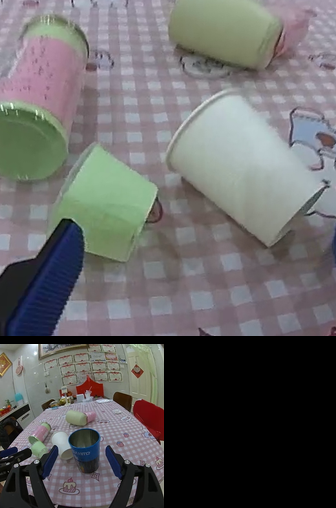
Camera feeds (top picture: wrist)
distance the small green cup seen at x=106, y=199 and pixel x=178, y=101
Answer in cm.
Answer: 17.6 cm
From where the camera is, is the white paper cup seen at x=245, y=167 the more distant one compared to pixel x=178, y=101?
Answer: no
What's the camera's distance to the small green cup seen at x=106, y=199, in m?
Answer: 0.206 m
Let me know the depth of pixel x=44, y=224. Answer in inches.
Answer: 10.0 in
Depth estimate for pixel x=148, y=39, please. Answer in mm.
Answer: 435 mm
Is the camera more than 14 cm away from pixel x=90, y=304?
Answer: yes
